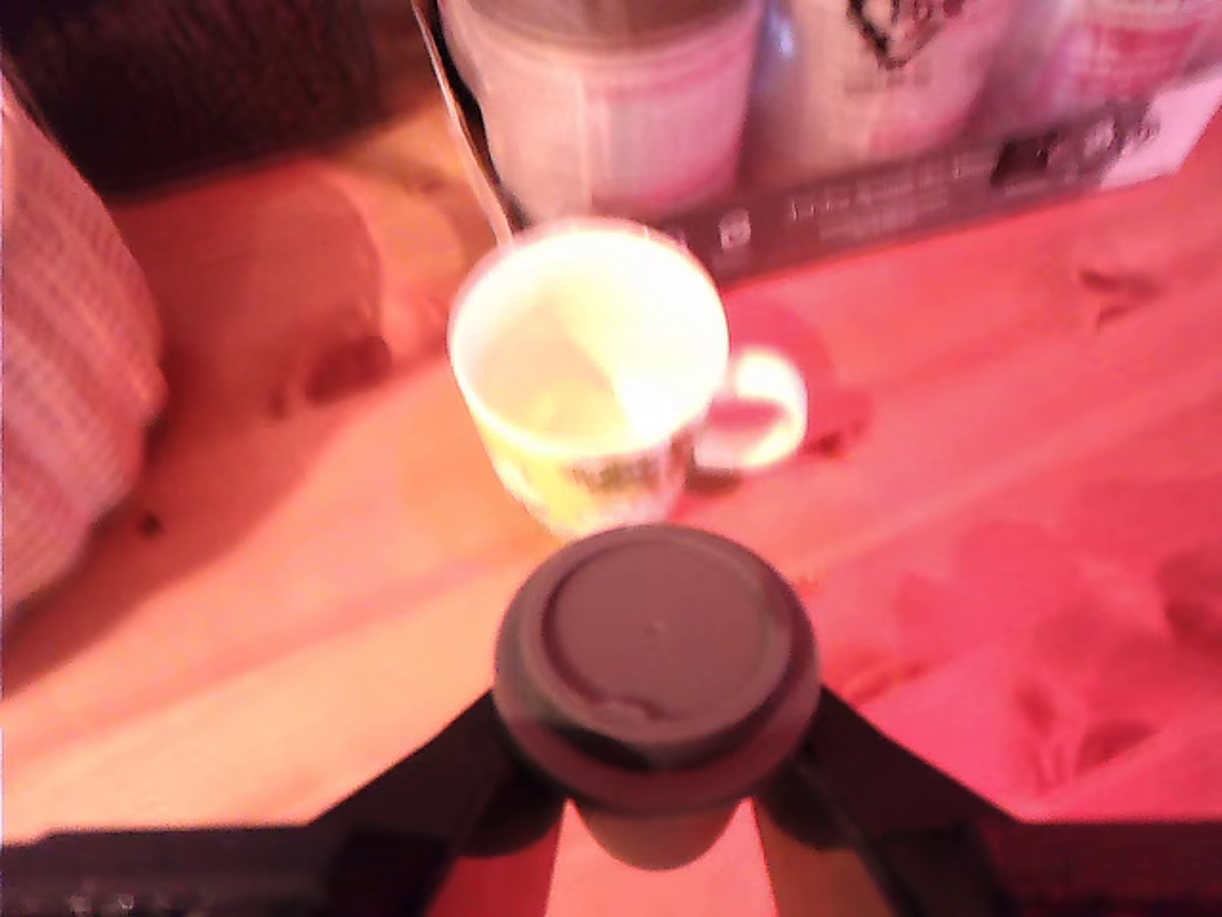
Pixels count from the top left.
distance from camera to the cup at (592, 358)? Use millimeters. 312 millimeters
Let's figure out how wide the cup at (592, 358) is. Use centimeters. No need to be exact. 8 centimeters
